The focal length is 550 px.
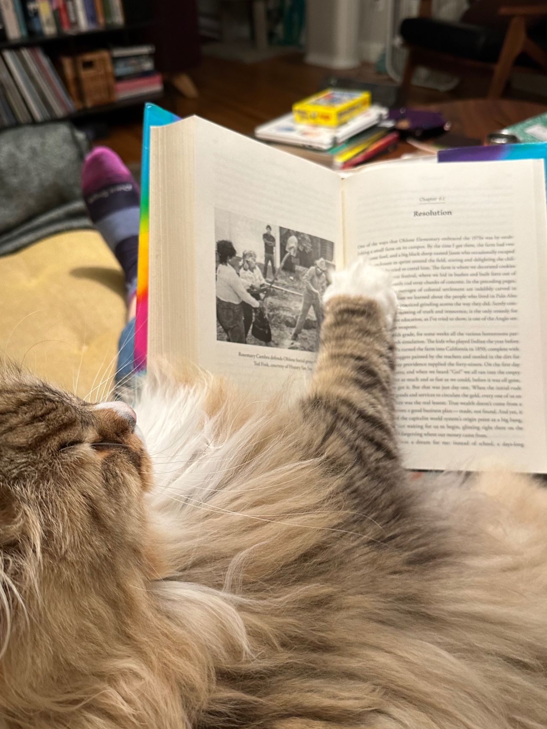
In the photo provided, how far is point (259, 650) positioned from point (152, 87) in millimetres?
3677

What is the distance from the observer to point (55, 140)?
1.77m

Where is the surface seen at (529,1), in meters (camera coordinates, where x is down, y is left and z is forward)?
(-2.04, -1.44, 3.06)

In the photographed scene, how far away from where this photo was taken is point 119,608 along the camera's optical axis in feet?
1.67

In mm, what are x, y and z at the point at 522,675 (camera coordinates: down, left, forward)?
(342, -274, 599)

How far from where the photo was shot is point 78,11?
3.13 meters

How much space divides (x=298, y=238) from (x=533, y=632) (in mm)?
612

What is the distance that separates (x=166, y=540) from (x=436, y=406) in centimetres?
44

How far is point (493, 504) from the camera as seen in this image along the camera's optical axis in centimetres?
79

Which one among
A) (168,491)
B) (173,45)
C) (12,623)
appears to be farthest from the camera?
(173,45)

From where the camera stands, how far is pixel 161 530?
61 centimetres

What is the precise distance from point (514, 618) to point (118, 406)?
53 centimetres

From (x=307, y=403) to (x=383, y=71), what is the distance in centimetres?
411

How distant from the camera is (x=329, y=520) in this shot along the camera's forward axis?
656 mm

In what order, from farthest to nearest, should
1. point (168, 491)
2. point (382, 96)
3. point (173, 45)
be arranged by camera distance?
point (173, 45) → point (382, 96) → point (168, 491)

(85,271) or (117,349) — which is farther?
(85,271)

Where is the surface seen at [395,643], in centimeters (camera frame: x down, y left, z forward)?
(30, -13, 59)

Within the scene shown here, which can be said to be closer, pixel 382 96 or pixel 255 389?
pixel 255 389

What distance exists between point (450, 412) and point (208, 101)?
360cm

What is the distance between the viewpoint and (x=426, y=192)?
86cm

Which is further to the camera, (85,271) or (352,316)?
(85,271)

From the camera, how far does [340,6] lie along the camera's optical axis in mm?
4096

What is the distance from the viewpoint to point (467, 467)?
2.67 ft
